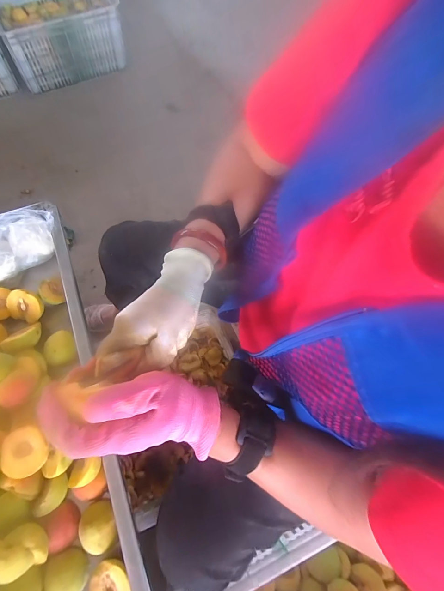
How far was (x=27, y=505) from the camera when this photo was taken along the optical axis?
0.383m

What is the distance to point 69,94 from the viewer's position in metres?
1.342

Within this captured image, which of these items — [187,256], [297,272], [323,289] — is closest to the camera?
[323,289]

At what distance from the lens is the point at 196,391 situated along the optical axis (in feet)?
0.917

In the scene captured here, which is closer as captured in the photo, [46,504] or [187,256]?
[187,256]

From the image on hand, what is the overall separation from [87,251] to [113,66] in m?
1.020

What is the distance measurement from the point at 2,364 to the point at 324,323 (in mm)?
452

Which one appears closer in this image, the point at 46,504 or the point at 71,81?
the point at 46,504

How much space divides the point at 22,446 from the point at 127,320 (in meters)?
0.278

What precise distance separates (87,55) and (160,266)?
1.412m

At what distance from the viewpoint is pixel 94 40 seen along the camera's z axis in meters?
1.235

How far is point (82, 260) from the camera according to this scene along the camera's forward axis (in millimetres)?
997

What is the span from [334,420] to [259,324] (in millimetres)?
186

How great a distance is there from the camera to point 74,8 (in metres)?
1.240

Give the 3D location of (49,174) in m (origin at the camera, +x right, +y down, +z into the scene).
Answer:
(-0.752, -0.531, 1.175)

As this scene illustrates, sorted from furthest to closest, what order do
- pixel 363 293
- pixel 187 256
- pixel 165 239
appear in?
1. pixel 165 239
2. pixel 187 256
3. pixel 363 293

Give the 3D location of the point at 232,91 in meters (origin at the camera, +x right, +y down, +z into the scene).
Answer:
(0.050, -1.250, 1.774)

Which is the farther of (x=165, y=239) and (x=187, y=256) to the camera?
(x=165, y=239)

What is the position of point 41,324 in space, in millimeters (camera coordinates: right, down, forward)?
(-332, 50, 510)

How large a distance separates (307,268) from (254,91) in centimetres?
18.5

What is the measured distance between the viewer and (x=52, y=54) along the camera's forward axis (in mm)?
1182

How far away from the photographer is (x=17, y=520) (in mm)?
369

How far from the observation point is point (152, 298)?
0.938ft
